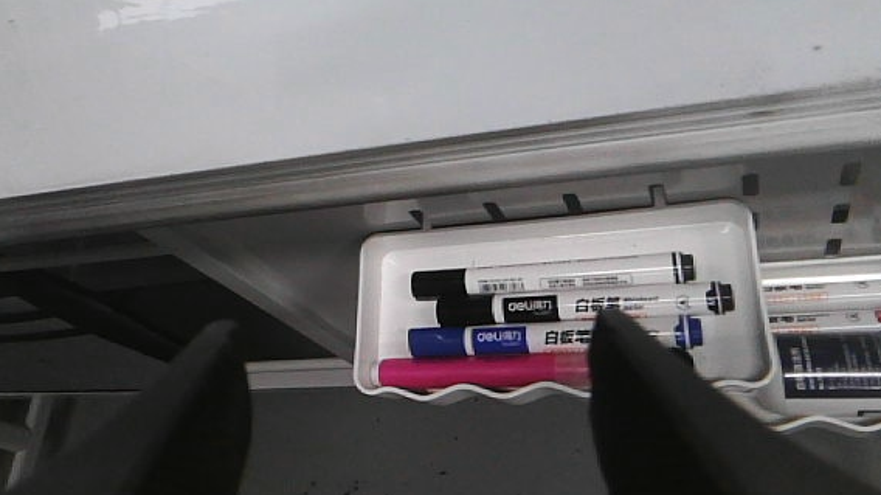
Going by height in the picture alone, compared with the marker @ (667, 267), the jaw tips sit lower.
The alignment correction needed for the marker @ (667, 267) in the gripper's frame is 12.4 centimetres right and 10.4 centimetres down.
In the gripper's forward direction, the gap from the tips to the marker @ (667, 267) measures 22.5 centimetres.
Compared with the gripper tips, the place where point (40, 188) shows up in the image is higher.
